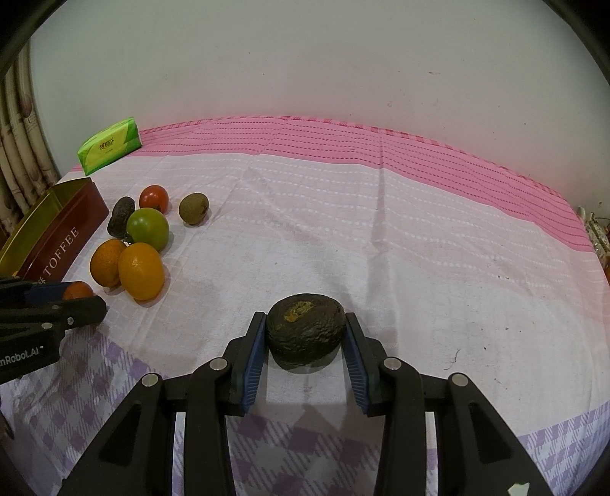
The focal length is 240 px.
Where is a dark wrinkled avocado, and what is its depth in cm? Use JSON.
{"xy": [305, 330], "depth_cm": 9.9}
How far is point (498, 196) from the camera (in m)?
0.221
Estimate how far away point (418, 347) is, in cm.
11.4
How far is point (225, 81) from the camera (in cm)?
31.5
